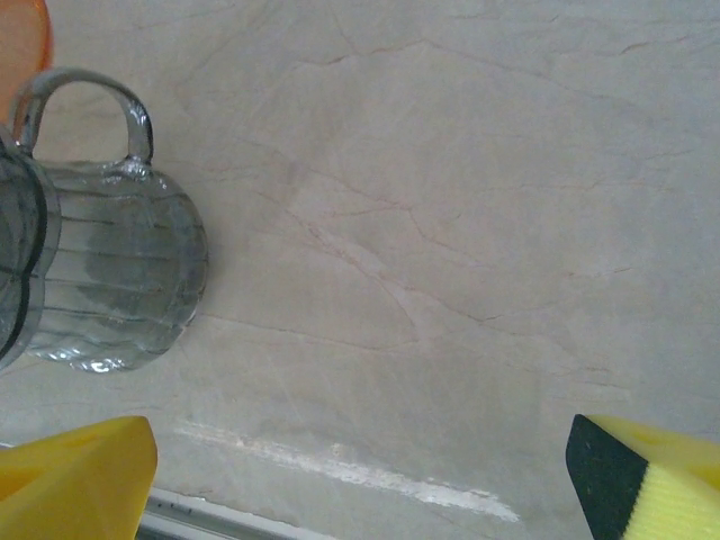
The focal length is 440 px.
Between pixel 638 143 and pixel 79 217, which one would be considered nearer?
pixel 79 217

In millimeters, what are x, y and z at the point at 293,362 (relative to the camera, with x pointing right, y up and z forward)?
(-31, -46, 221)

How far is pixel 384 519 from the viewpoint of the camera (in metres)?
0.204

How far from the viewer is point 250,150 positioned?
0.237 meters

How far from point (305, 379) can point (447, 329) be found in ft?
0.241

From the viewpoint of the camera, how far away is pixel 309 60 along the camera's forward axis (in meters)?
0.234

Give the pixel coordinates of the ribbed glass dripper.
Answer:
[118, 282]

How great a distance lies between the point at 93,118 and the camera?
0.262 m

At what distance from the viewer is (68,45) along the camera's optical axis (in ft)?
0.891

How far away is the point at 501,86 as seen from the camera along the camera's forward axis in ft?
0.690

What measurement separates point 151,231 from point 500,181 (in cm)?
15.9

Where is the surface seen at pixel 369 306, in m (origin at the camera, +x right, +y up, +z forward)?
(0.007, -0.017, 0.215)

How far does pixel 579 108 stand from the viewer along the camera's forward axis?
7.92 inches

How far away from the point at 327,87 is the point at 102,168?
0.116 m

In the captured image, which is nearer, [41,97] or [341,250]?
[41,97]

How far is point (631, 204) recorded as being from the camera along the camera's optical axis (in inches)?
7.59

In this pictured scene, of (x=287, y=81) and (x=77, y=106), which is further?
(x=77, y=106)

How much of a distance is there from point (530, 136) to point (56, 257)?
0.199 m
